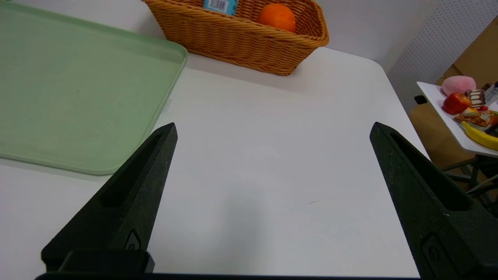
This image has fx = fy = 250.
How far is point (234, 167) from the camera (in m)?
0.30
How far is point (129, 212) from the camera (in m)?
0.08
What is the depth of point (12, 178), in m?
0.23
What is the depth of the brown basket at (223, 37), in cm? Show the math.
Physical size: about 26.5 cm
Opposite edges: (166, 37), (328, 37)
Apparent size = 328 - 166 = 162 px
Distance = focal length * physical size / apparent size = 250 * 26.5 / 162 = 40.9 cm
